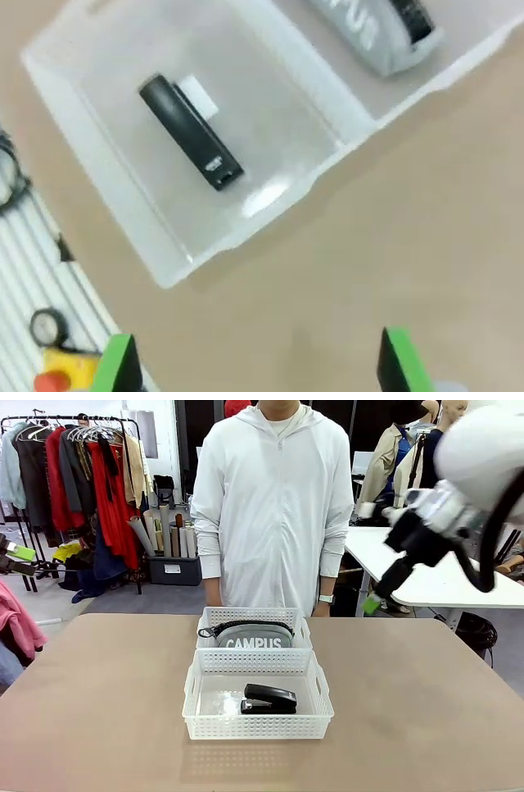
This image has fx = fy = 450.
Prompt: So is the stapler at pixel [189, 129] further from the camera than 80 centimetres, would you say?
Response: No.

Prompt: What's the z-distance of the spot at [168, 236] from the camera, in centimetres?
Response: Approximately 43.2 centimetres.

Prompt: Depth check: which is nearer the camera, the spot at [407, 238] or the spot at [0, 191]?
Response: The spot at [407, 238].

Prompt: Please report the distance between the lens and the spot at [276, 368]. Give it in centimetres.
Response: Approximately 40.8 centimetres.

